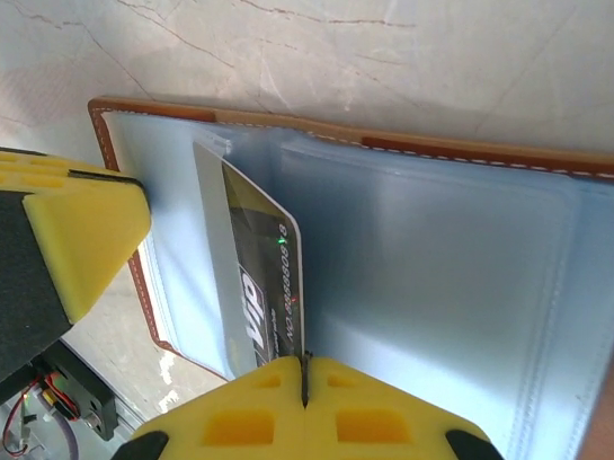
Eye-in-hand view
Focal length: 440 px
- the dark credit card at x=264, y=281 / the spot at pixel x=577, y=449 distance (inches): 3.0
- farther target (the spot at pixel x=9, y=303, the spot at pixel x=506, y=107): spot at pixel x=9, y=303
- the spot at pixel x=437, y=165 camera distance (inches): 3.3
- line length the spot at pixel x=9, y=303 to the spot at pixel x=242, y=210 (inches): 2.4
- distance from the spot at pixel x=65, y=153 to the spot at pixel x=232, y=171 (inches): 4.0
- nearest pick (the spot at pixel x=577, y=449, the spot at pixel x=65, y=153): spot at pixel x=577, y=449
